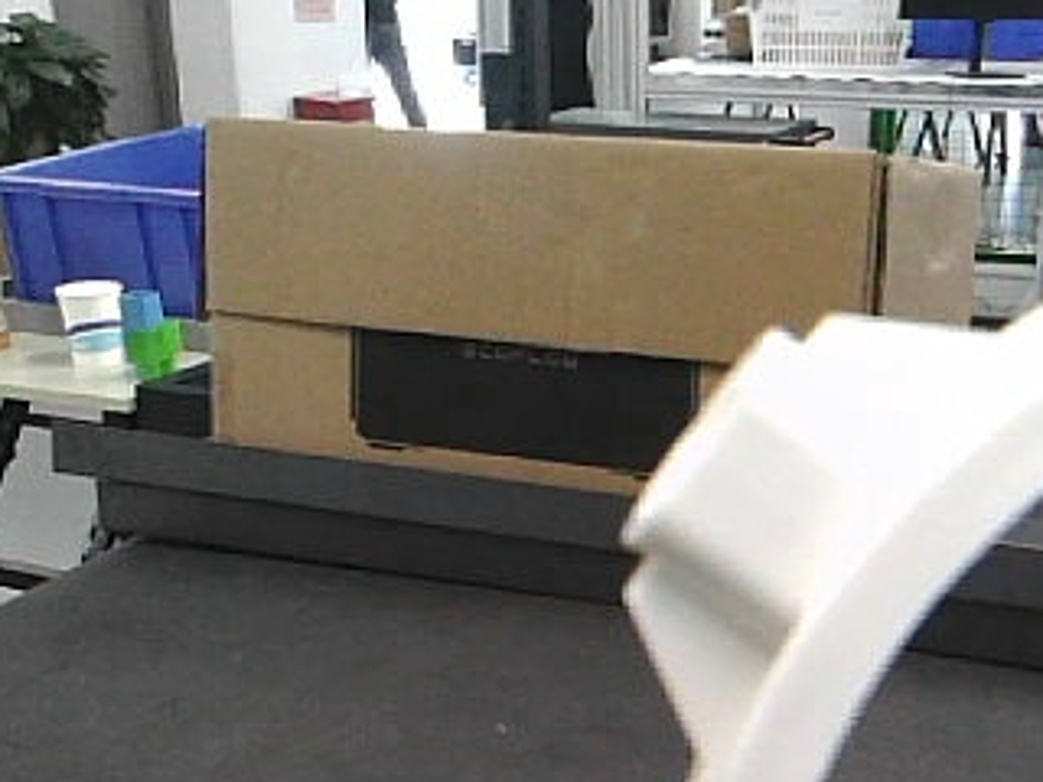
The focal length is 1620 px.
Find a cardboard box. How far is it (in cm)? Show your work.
Position in the image: (503, 304)
Endpoints: (576, 485), (595, 136)
Apparent size = sqrt((595 - 576)**2 + (485 - 136)**2) = 350 px
Actual size ~ 21.8 cm
Depth = focal length * actual size / apparent size = 1620 * 21.8 / 350 = 100.9 cm
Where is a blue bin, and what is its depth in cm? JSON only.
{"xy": [105, 213], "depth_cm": 176.0}
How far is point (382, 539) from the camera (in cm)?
107.6
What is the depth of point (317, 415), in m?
1.084
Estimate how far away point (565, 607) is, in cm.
102.6
